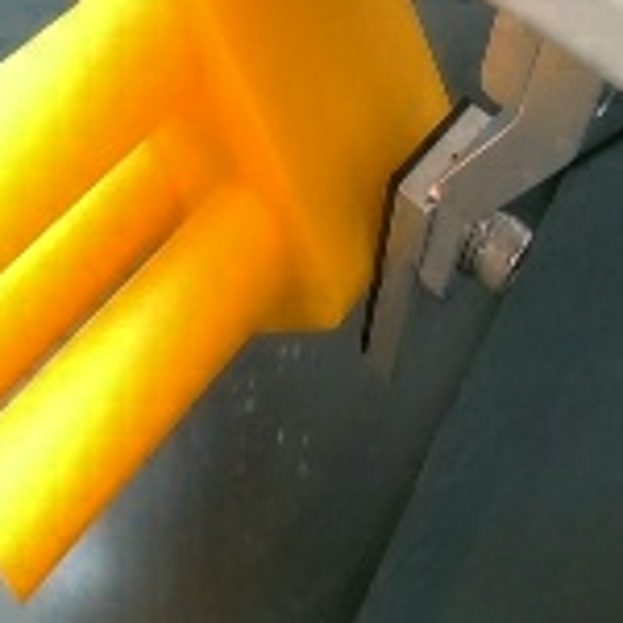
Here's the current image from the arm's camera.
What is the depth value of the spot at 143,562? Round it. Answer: ~18 centimeters.
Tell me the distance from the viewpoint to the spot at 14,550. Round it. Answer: ~9 centimeters.
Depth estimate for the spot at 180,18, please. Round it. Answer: ~11 centimeters.
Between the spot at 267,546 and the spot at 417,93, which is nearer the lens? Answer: The spot at 417,93.
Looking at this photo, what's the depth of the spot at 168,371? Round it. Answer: ~11 centimeters.
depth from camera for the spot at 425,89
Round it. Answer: ~14 centimeters.
